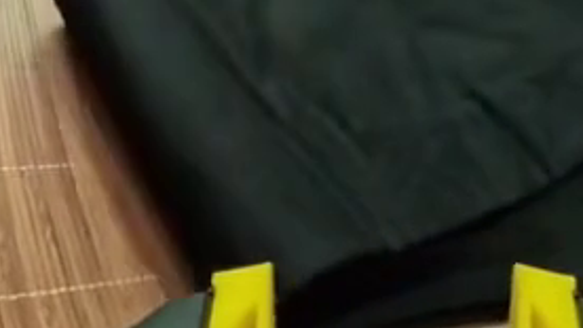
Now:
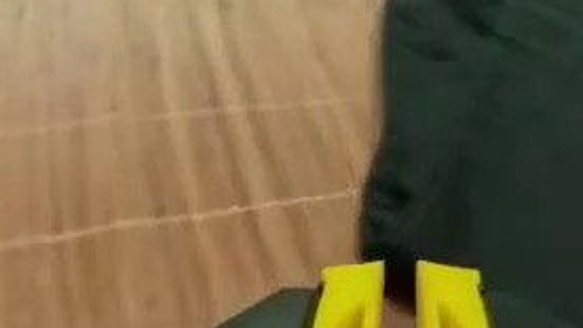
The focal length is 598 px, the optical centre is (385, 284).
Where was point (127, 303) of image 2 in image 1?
out of view
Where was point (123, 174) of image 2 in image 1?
out of view
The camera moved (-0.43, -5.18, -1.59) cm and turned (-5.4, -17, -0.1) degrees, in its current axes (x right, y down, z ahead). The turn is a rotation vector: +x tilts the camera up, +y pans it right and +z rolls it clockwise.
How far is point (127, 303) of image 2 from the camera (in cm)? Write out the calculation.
Same point in image 1: out of view, so can't triangulate
Estimated depth: about 29.6 cm
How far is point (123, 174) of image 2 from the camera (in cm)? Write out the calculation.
Same point in image 1: out of view, so can't triangulate
Estimated depth: about 33.7 cm
